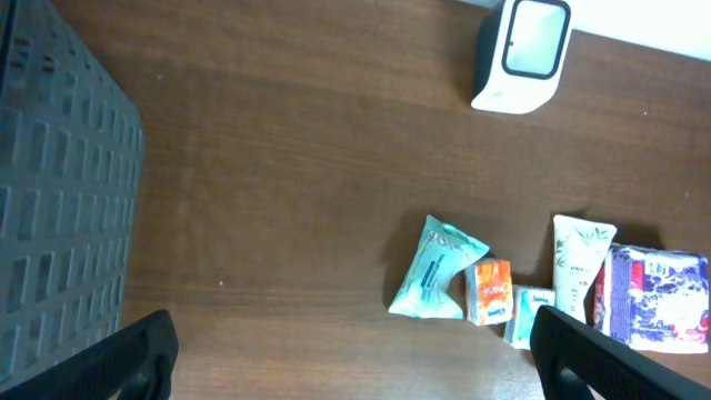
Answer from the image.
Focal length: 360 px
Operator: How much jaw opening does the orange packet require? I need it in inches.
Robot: 2.2 inches.
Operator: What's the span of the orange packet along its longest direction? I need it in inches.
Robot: 3.1 inches.
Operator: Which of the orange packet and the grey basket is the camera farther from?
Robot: The orange packet.
